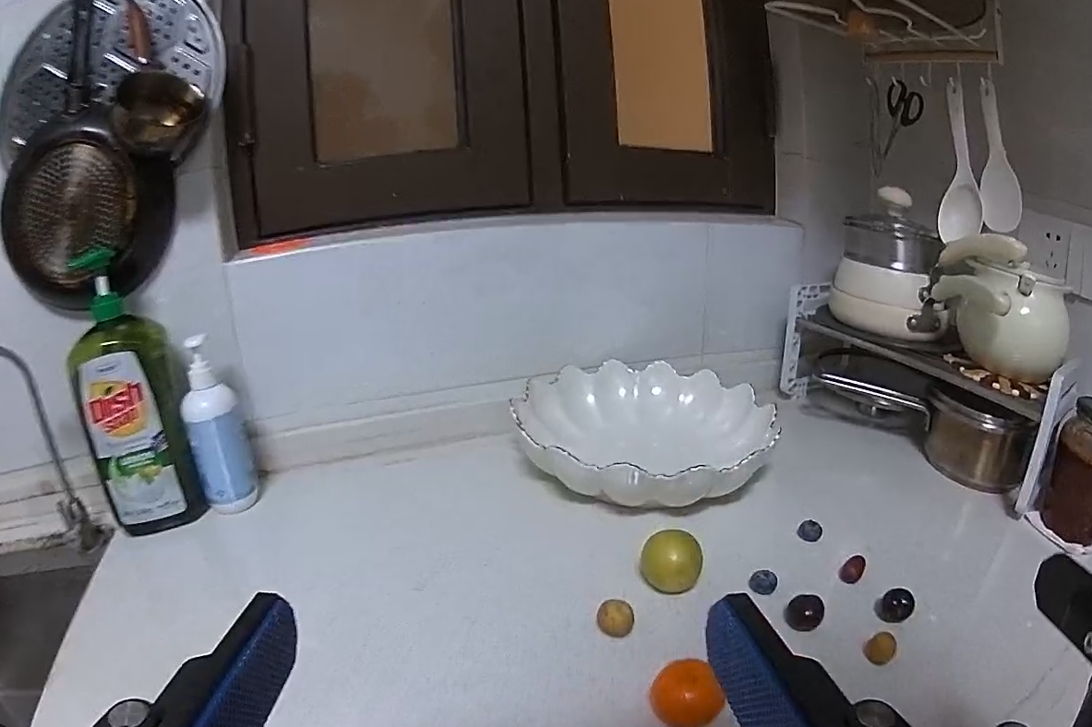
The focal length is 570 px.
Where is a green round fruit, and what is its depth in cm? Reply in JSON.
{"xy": [670, 560], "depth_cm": 40.5}
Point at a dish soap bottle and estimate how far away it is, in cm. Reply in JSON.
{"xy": [133, 422], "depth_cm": 47.4}
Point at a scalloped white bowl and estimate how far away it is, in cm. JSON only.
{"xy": [644, 431], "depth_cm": 66.5}
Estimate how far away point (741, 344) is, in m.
0.77
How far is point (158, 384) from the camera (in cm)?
48.4
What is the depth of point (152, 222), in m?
0.48
